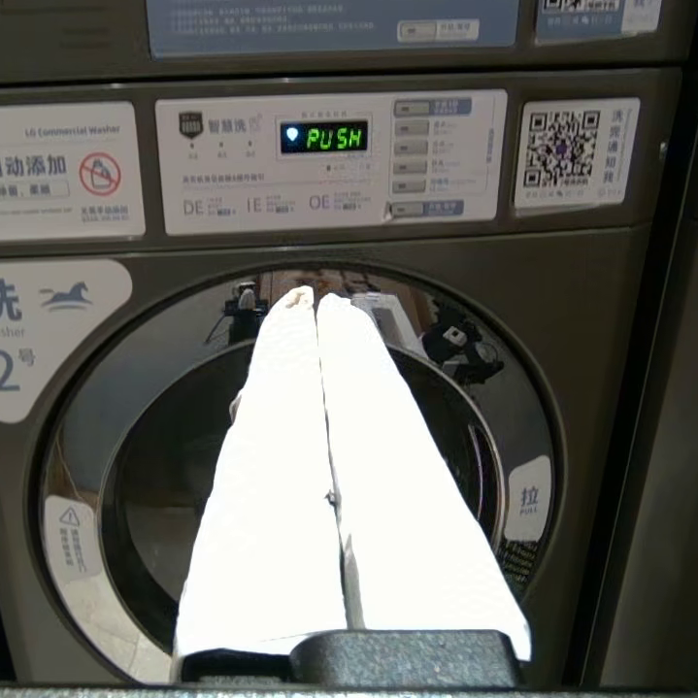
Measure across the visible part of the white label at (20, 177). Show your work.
True span ~ 10.3 cm
Opposite edges: (18, 106), (23, 239)
Apparent span = sqrt((23 - 18)**2 + (239 - 106)**2) = 133 px
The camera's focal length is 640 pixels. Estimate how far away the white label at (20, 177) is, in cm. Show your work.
Depth = focal length * true span / apparent span = 640 * 10.3 / 133 = 49.6 cm
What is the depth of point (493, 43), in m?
0.493
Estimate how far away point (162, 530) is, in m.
0.665
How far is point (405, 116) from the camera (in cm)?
50.6
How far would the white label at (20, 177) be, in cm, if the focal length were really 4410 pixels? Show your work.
Depth = focal length * true span / apparent span = 4410 * 10.3 / 133 = 341.5 cm
